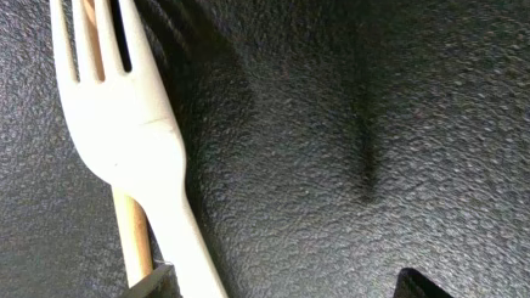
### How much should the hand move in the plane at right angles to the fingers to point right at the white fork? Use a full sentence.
In the wrist camera view, aligning the jaws with the white fork takes a move of 40 millimetres left and 36 millimetres up.

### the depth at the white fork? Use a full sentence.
In this image, the depth of the white fork is roughly 95 millimetres.

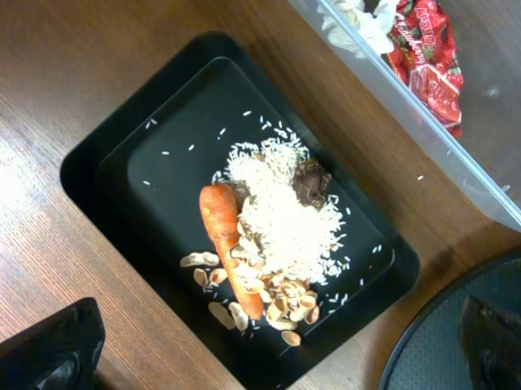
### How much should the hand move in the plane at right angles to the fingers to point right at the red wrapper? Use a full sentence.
In the wrist camera view, aligning the jaws with the red wrapper takes a move of 120 millimetres right and 30 millimetres up.

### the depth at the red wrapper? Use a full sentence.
In this image, the depth of the red wrapper is roughly 316 millimetres.

